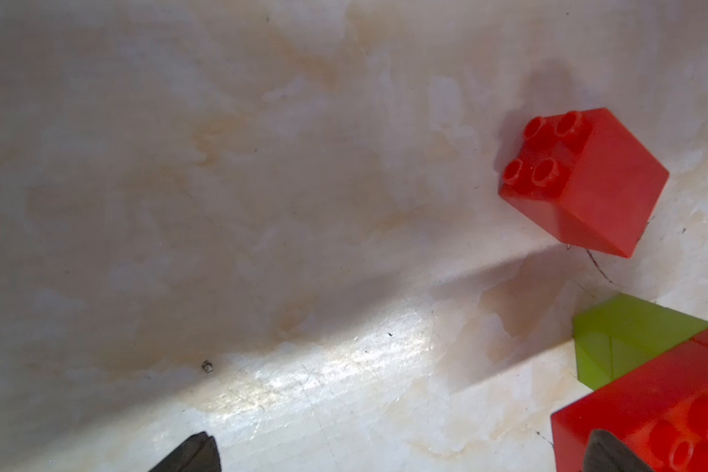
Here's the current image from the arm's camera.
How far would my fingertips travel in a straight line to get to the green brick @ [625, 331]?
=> About 112 millimeters from the green brick @ [625, 331].
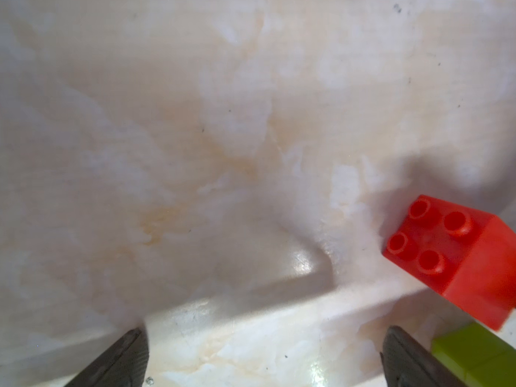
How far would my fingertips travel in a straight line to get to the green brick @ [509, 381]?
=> About 120 millimeters from the green brick @ [509, 381].
